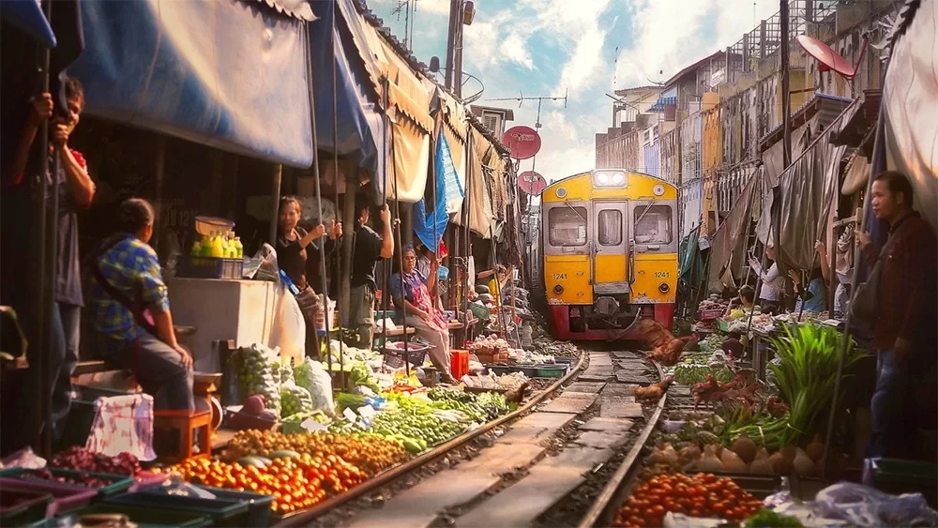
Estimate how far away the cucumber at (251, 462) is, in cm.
538.7
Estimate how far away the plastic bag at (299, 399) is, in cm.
682.4
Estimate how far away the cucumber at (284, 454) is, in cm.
558.6
